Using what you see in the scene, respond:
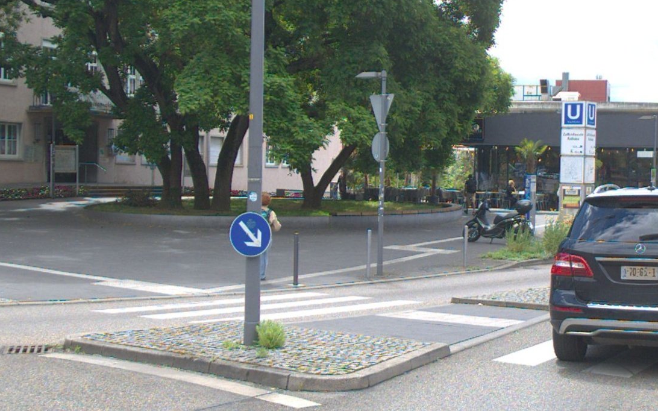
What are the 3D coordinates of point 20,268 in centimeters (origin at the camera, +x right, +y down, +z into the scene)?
(-565, 111, 1854)

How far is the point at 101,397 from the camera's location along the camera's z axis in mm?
7848

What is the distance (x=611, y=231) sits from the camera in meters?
8.85

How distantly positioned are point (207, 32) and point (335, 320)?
51.4 feet

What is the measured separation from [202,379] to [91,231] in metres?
19.5

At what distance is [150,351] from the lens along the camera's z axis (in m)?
9.46

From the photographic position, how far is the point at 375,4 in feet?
88.6

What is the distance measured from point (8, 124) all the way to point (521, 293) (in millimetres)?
34074

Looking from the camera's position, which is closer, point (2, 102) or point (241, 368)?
point (241, 368)

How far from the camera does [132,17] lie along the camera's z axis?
114 feet

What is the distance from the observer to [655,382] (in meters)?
8.59

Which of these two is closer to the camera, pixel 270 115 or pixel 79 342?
pixel 79 342

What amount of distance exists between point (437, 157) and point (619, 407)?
96.3 ft

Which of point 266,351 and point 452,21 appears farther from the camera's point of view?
point 452,21

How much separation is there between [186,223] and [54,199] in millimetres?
13892

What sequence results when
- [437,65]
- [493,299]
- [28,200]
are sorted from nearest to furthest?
[493,299], [437,65], [28,200]

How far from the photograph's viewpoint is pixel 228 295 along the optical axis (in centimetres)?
1648

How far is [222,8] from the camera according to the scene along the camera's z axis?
81.0ft

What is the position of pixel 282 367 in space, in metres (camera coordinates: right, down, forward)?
(-0.40, 1.37, 8.69)

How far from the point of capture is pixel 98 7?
2773 centimetres

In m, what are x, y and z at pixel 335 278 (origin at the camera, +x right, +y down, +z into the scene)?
(0.14, 1.39, 19.41)

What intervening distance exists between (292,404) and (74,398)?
1715 millimetres

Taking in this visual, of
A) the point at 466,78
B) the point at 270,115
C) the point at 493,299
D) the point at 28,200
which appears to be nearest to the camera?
the point at 493,299
